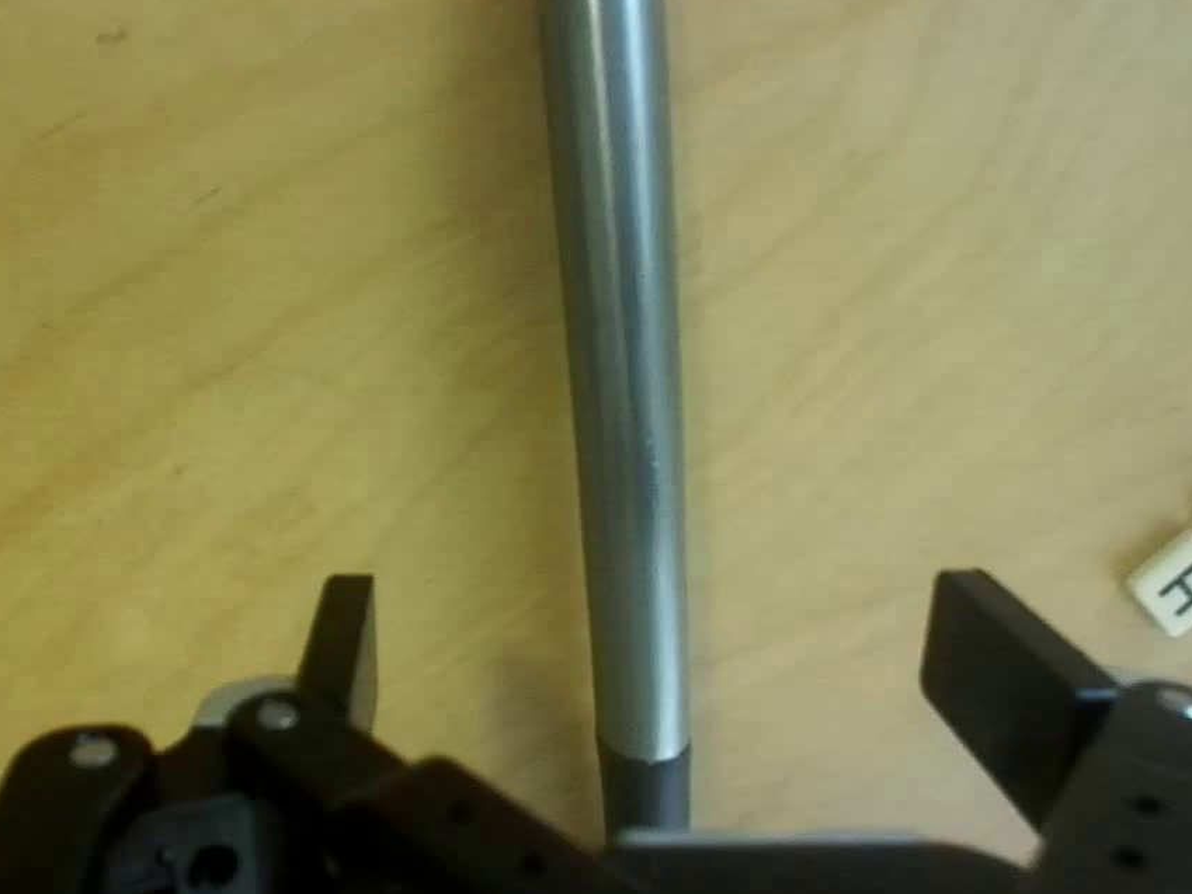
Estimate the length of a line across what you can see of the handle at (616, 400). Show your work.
Actual span ≈ 1.9 cm
Edges: (574, 403), (680, 398)
Span in pixels = √((680 - 574)² + (403 - 398)²) = 106 px
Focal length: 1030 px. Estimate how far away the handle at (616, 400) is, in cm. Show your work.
Depth = focal length × actual span / span in pixels = 1030 × 1.9 / 106 = 18.5 cm
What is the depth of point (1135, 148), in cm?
20.5
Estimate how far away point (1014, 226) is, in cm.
20.8
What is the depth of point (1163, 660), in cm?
24.3
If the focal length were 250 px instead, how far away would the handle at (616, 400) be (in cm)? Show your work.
Depth = focal length × actual span / span in pixels = 250 × 1.9 / 106 = 4.5 cm
